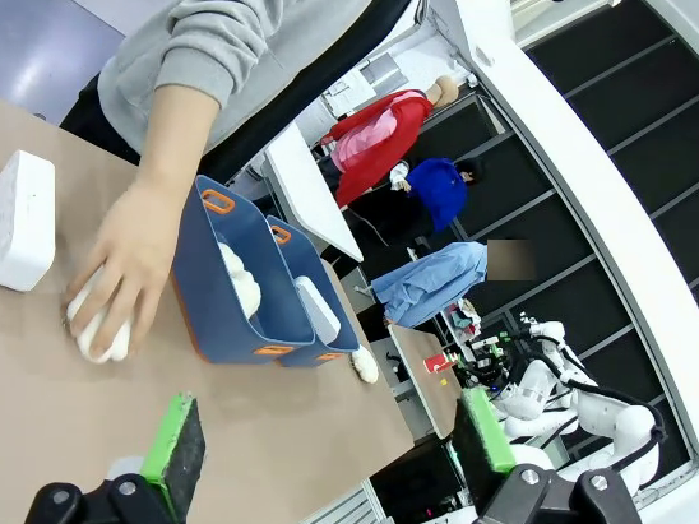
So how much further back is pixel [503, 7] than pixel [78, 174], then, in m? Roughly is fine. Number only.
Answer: 2.9
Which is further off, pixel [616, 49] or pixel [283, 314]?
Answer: pixel [616, 49]
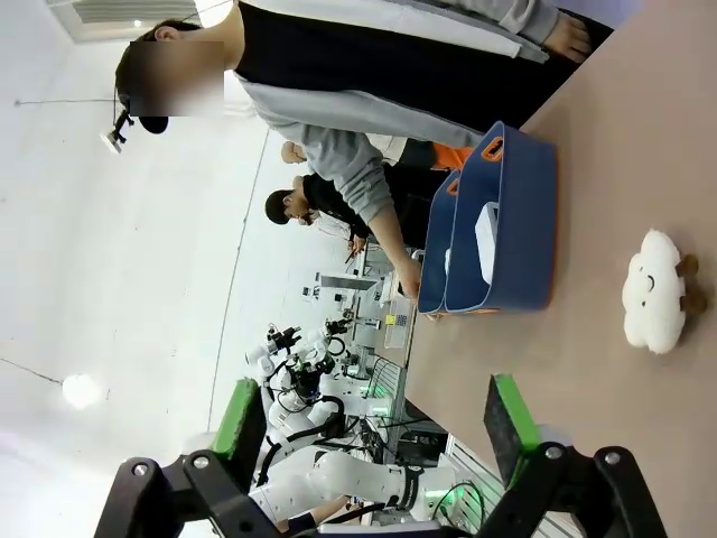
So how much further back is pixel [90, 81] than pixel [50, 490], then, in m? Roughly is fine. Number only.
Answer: 0.5
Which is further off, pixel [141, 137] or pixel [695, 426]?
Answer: pixel [141, 137]
